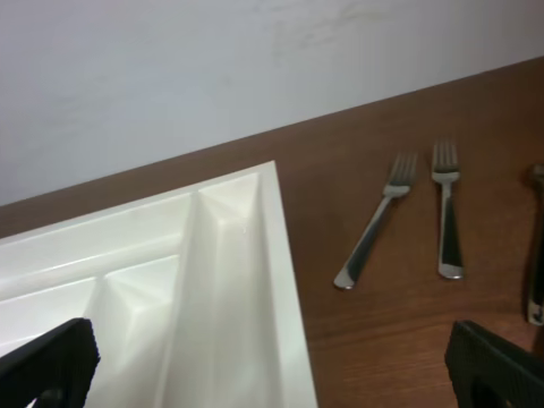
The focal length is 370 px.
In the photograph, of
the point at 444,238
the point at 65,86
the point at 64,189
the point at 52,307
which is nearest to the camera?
the point at 444,238

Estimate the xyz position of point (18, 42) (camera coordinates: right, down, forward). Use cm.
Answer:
(-37.9, -24.1, 53.8)

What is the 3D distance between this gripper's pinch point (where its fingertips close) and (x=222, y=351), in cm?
21.2

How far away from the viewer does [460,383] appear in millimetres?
89

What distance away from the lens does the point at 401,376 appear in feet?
0.782

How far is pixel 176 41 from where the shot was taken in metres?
0.540

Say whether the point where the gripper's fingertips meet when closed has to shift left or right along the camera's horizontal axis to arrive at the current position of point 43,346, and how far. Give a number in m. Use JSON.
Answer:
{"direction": "left", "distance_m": 0.046}

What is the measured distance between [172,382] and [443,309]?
0.638 feet

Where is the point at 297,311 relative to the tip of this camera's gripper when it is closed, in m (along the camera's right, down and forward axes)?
(0.018, 0.035, 0.146)

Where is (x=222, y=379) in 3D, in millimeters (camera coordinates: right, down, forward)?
(-36, 128, 268)

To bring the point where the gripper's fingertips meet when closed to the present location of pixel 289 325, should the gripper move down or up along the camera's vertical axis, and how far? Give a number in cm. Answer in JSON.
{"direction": "down", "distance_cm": 4.3}

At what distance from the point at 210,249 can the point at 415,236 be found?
19.8 centimetres

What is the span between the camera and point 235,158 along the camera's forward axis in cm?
56.4

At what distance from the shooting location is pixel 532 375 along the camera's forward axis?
0.216 feet

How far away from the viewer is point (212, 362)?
0.922 feet

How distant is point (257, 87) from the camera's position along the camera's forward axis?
58.0 centimetres

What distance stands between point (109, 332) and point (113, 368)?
0.030 metres

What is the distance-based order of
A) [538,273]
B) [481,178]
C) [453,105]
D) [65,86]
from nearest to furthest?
[538,273] < [481,178] < [453,105] < [65,86]

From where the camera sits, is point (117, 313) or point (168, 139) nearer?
point (117, 313)

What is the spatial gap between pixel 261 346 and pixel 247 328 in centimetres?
2.3

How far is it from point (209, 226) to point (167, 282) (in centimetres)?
8.2

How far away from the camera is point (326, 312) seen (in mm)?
294

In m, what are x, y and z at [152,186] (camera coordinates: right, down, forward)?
(-0.185, -0.027, 0.565)

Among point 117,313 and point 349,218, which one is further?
point 349,218

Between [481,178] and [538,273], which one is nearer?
[538,273]

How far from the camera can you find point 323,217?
0.393 m

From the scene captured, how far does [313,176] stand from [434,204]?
0.153m
